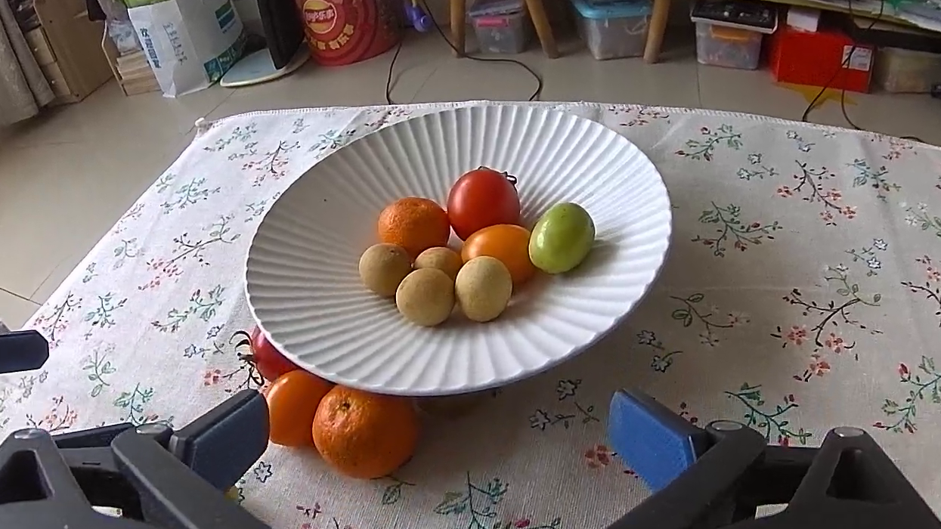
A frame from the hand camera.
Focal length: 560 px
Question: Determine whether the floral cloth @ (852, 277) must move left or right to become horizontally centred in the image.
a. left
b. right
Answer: a. left

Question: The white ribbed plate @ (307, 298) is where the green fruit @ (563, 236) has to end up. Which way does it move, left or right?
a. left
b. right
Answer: a. left

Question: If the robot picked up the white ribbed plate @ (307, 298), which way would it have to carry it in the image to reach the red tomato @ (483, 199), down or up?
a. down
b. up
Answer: b. up

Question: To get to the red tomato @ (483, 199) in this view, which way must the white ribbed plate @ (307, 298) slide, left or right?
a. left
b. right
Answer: b. right

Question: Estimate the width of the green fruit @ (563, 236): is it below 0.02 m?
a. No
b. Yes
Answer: a. No

